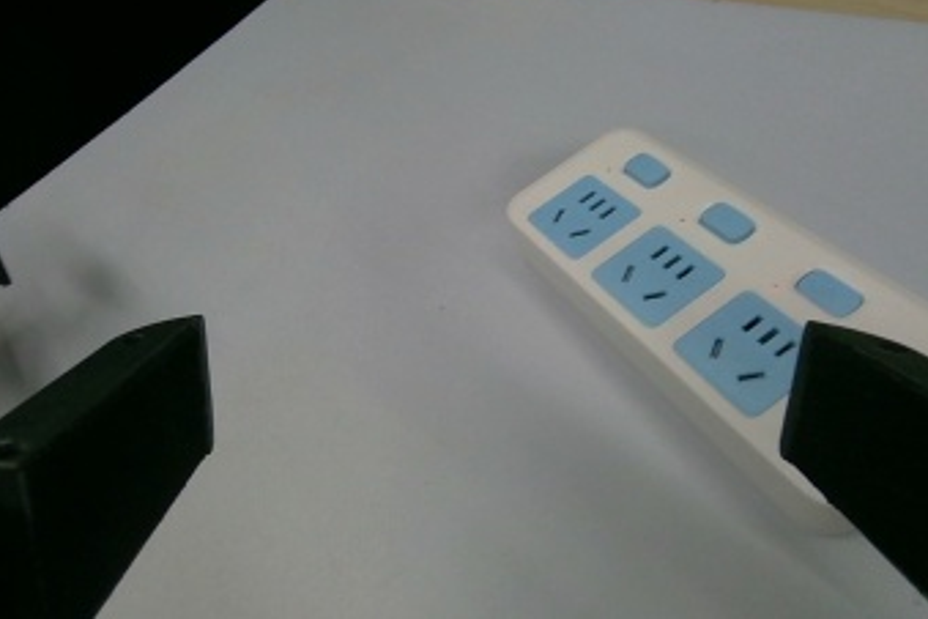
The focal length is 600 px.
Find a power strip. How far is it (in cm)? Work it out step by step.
Location: (693, 275)
Opposite edges: (667, 396), (816, 239)
Span in pixels = sqrt((816 - 667)**2 + (396 - 239)**2) = 216 px
True span ~ 7.3 cm
Depth = focal length * true span / span in pixels = 600 * 7.3 / 216 = 20.3 cm
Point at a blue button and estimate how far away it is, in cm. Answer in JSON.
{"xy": [825, 288], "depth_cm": 19.0}
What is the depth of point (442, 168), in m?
0.334
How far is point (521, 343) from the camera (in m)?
0.250
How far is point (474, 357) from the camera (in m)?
0.254
